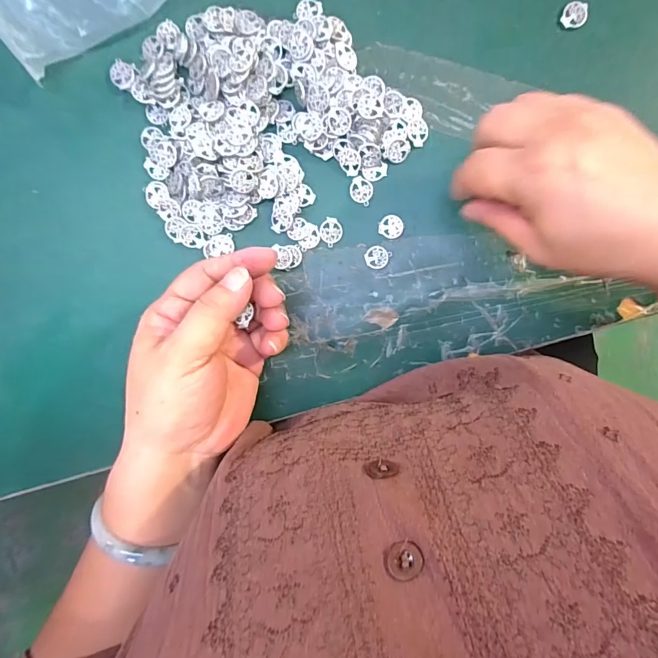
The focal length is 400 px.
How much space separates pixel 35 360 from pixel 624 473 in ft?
1.161

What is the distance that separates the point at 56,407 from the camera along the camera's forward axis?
0.305 meters

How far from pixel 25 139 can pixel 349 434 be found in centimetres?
28.3

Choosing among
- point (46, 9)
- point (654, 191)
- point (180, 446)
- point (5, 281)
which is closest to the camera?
point (654, 191)

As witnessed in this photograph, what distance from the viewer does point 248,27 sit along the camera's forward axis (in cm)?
26.0

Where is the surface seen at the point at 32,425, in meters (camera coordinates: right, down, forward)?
(-0.201, 0.068, 0.305)

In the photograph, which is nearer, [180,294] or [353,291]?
[180,294]

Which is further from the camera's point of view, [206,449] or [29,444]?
[29,444]

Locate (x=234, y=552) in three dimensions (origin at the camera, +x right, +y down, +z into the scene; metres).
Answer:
(-0.035, 0.088, 0.161)

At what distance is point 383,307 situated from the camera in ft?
0.879

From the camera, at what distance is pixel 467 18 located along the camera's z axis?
251 mm

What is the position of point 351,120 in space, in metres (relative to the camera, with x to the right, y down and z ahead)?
(0.017, -0.128, 0.250)

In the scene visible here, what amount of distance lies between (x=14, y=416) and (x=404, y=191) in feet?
1.013

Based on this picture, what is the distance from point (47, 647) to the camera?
242 mm

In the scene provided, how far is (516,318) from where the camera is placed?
26.0 centimetres

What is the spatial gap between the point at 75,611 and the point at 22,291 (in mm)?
204

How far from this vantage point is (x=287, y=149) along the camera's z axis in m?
0.267

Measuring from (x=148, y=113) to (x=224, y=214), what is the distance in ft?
0.261

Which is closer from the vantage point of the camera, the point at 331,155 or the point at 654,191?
the point at 654,191

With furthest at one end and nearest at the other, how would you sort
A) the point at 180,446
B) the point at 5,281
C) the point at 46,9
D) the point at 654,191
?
the point at 5,281
the point at 46,9
the point at 180,446
the point at 654,191

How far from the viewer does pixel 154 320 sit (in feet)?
0.746

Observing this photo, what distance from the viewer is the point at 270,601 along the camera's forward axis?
14.3 centimetres

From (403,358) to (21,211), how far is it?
269 mm
